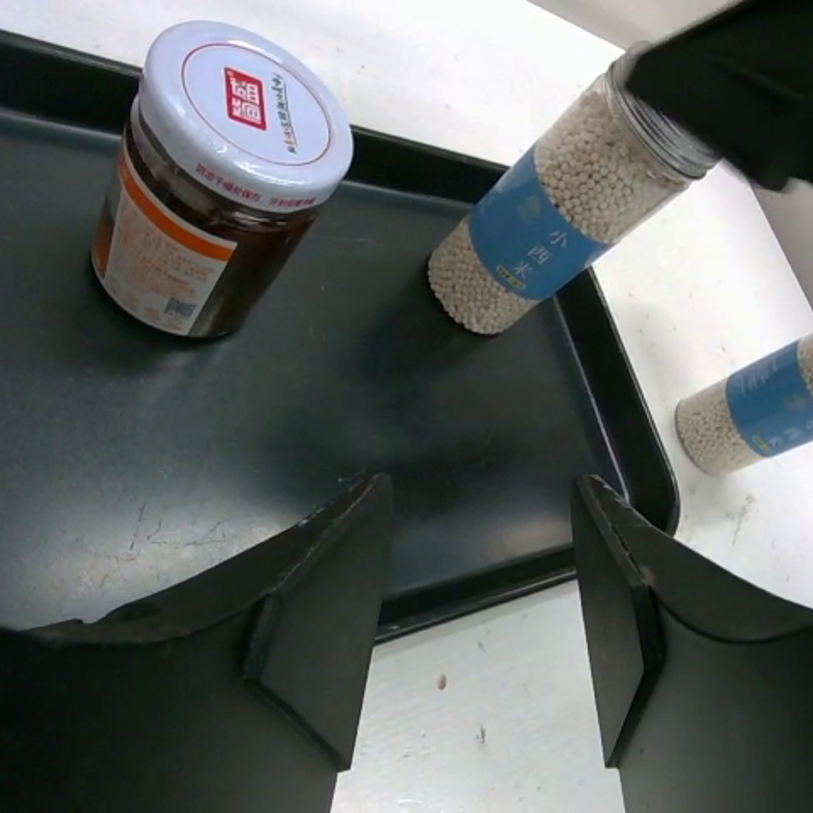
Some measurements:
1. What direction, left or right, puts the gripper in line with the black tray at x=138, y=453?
left
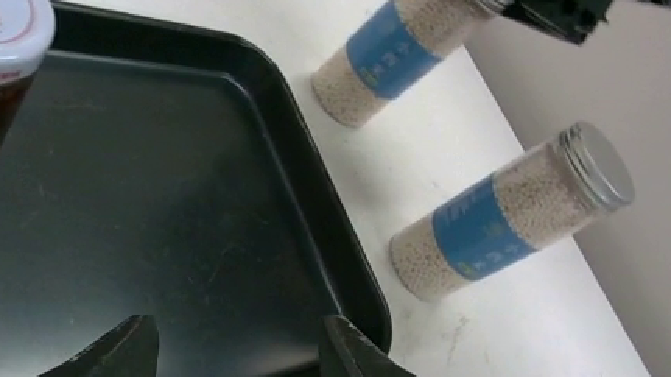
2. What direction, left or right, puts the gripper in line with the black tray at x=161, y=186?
left
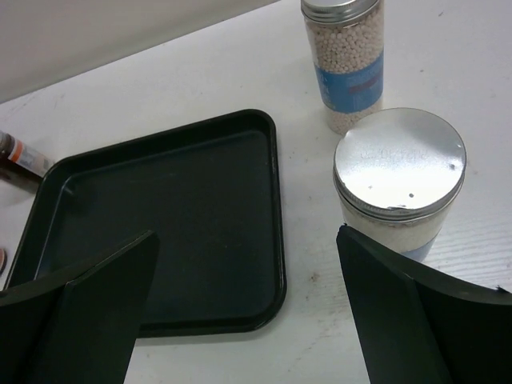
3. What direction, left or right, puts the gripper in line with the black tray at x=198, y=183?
left
